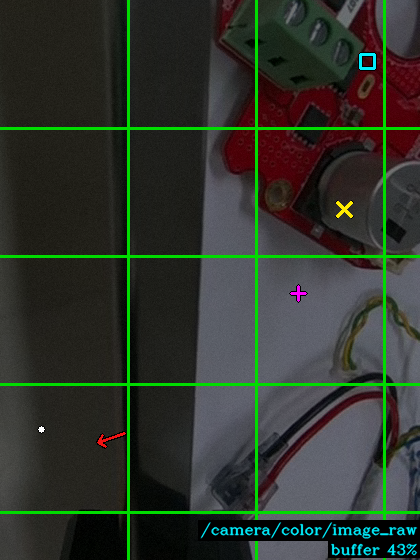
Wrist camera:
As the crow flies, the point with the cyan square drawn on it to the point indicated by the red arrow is 4.2 inches.
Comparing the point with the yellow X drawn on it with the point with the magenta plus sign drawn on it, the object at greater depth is the point with the magenta plus sign drawn on it.
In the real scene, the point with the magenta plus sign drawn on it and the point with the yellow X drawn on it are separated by 1.3 inches, point to point.
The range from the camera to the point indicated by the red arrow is 4.9 inches.
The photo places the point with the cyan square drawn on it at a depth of 4.8 inches.
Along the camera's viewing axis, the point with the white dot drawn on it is 4.5 inches out.
